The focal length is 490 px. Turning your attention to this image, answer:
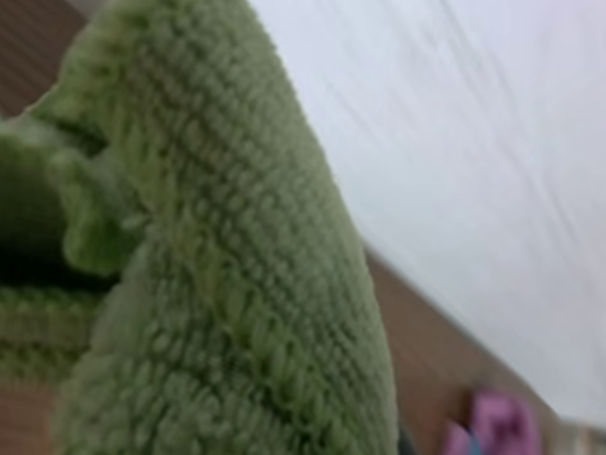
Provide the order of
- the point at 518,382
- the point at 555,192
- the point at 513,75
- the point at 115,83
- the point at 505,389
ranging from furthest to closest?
the point at 518,382 → the point at 505,389 → the point at 555,192 → the point at 513,75 → the point at 115,83

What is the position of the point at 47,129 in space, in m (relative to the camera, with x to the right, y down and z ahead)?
(-0.034, -0.013, 0.067)

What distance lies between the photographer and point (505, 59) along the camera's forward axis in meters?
0.27

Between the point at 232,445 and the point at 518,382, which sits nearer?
the point at 232,445

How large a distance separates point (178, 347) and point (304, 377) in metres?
0.02

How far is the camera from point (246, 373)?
0.07 meters

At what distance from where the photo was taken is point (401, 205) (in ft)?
1.38

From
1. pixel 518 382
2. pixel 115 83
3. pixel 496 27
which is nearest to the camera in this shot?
pixel 115 83

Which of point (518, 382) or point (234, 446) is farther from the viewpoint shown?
point (518, 382)

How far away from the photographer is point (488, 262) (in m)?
0.49

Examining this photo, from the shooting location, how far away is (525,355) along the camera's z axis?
29.55 inches

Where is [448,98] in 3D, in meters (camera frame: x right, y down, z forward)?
(0.092, -0.082, 0.304)

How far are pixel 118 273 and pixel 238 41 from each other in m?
0.04

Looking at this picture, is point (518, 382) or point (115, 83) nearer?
point (115, 83)

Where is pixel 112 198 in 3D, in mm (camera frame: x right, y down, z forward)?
(-26, -4, 68)

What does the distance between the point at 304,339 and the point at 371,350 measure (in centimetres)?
1.4

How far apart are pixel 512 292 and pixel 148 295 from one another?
55.2cm

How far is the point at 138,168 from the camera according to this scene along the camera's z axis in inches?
2.47

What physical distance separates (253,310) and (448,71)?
0.852 ft

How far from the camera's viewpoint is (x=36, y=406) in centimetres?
22.1

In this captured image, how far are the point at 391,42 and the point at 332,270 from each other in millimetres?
233

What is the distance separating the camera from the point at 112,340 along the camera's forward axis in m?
0.07

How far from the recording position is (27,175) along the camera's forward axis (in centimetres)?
6.9
